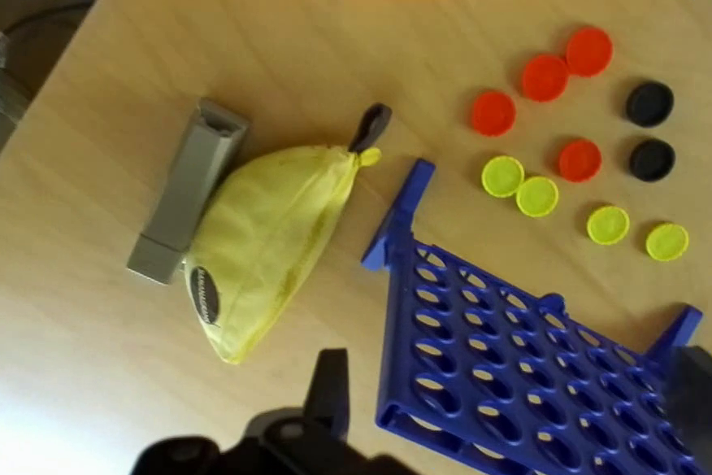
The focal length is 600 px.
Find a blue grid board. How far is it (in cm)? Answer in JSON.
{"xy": [516, 392], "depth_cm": 32.2}
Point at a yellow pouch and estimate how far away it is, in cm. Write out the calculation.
Pixel: (278, 203)
Edges: (222, 182), (325, 246)
Apparent size = √((325 − 222)² + (246 − 182)²) = 121 px
True size ≈ 9.0 cm
Depth = focal length × true size / apparent size = 600 × 9.0 / 121 = 44.6 cm
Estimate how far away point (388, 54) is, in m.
0.425
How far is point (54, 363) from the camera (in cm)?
56.5
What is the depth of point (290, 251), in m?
0.456
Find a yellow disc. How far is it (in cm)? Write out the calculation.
Pixel: (607, 221)
Edges: (589, 234), (627, 215)
Apparent size = √((627 − 589)² + (234 − 215)²) = 42 px
True size ≈ 3.3 cm
Depth = focal length × true size / apparent size = 600 × 3.3 / 42 = 47.1 cm
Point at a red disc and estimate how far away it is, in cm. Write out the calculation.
Pixel: (495, 107)
Edges: (493, 91), (493, 136)
Apparent size = 136 − 91 = 45 px
True size ≈ 3.1 cm
Depth = focal length × true size / apparent size = 600 × 3.1 / 45 = 41.3 cm
